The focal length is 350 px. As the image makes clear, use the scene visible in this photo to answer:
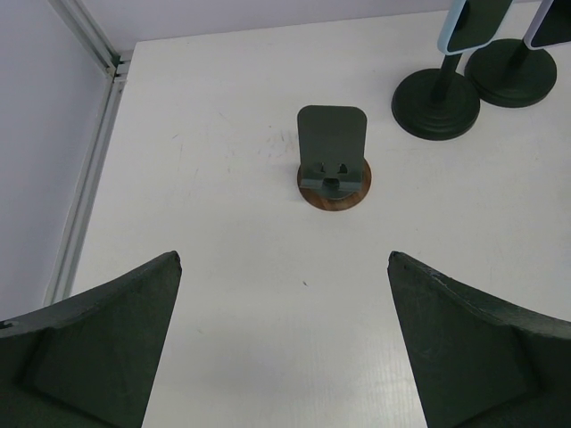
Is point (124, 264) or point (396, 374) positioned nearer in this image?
point (396, 374)

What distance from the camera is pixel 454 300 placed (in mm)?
92

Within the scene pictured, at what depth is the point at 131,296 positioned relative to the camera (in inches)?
4.05

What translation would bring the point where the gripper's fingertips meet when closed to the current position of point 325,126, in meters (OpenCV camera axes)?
(0.038, -0.109, 0.194)

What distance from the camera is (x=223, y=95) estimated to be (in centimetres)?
53.3

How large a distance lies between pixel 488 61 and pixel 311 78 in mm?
245

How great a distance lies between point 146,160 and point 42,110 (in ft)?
0.53

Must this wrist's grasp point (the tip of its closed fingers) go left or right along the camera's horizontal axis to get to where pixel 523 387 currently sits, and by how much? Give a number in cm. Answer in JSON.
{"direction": "right", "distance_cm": 4.6}

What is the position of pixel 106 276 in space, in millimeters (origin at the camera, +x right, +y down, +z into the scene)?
(-228, 72, 437)

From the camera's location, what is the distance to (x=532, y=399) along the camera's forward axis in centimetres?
6.4

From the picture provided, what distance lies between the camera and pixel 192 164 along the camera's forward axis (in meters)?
0.49

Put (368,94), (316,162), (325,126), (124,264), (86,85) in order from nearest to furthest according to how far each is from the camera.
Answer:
(325,126) < (316,162) < (124,264) < (368,94) < (86,85)

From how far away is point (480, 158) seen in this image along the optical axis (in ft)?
1.44

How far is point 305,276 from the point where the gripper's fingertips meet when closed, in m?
0.26

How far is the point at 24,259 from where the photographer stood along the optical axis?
1.499 feet

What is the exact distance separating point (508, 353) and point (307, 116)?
299 millimetres

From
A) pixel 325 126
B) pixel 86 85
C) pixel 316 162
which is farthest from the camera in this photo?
pixel 86 85

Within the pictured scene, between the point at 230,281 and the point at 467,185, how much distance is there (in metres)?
0.31

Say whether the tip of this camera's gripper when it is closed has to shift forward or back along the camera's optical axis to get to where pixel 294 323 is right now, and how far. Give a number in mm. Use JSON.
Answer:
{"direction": "forward", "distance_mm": 237}

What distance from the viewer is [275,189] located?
0.46 metres

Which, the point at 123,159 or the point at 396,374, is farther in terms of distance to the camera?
the point at 123,159

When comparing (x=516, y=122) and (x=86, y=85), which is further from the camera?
(x=86, y=85)

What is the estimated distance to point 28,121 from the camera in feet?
1.54

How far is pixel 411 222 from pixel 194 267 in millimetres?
267

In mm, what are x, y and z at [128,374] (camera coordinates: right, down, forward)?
(-47, 45, 102)

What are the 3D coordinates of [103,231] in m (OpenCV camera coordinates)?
(-0.245, 0.016, 0.464)

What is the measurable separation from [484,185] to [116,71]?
62.4cm
